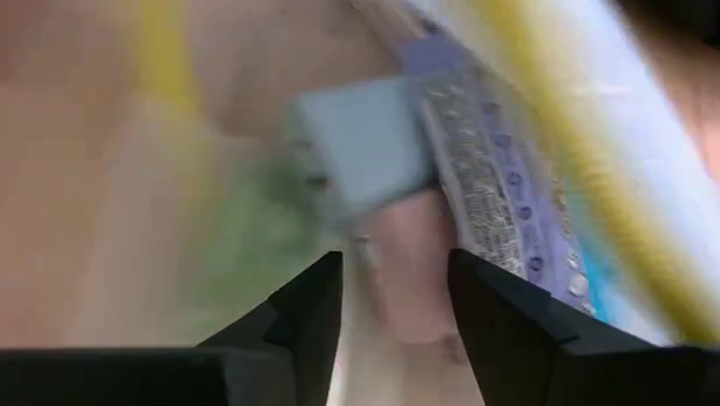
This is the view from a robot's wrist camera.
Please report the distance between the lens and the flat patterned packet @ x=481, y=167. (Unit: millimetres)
Somewhere near 113 millimetres.
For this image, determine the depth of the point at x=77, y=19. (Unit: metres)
0.123 metres or so.
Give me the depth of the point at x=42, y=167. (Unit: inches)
About 4.4 inches.
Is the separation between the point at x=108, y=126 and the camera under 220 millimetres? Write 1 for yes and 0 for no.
1
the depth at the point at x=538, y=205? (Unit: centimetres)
Its depth is about 11.4 centimetres.
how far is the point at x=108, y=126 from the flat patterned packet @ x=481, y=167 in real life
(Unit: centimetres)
Best guess: 11.7 centimetres.
